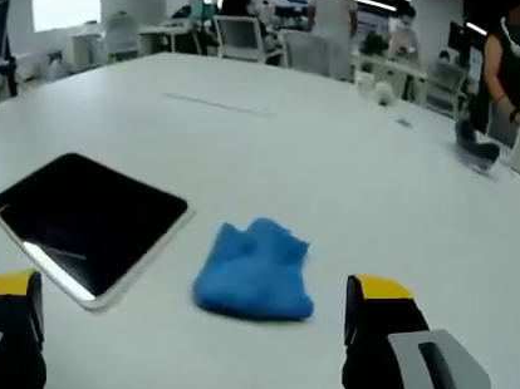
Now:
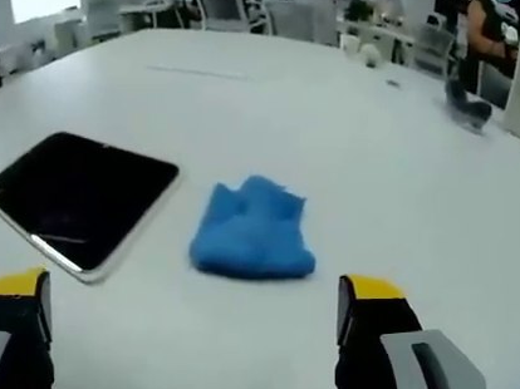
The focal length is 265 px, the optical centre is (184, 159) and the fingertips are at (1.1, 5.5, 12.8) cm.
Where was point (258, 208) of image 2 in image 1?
[263, 251]
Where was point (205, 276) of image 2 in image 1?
[207, 315]
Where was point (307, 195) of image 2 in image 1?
[310, 239]
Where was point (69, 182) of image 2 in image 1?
[78, 206]
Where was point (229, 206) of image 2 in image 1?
[234, 247]
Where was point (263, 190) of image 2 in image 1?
[269, 232]
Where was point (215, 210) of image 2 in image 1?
[221, 249]
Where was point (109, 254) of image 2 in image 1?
[114, 283]
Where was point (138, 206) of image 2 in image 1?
[146, 238]
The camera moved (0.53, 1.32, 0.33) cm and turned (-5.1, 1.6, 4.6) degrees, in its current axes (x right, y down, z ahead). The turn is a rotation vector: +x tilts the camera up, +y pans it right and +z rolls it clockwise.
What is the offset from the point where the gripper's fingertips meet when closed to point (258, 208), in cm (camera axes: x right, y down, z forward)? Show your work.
Match in image 1: (263, 251)
Lens distortion: too large to triangulate
Estimated depth ≈ 21.9 cm
Right of the camera ≈ 6.4 cm
Down from the camera ≈ 4.3 cm
Offset = (right, down, depth) - fingertips = (6.4, 4.3, 21.9) - (1.1, 5.5, 12.8) = (5.3, -1.2, 9.1) cm
If I closed now, would that point be between the fingertips? no
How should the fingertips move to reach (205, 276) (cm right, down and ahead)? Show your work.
Match in image 1: (207, 315)
Lens distortion: too large to triangulate
Estimated depth ≈ 19.0 cm
Right of the camera ≈ 1.6 cm
Down from the camera ≈ 9.1 cm
Offset = (right, down, depth) - fingertips = (1.6, 9.1, 19.0) - (1.1, 5.5, 12.8) = (0.5, 3.6, 6.2) cm
If I closed now, would that point be between the fingertips? no
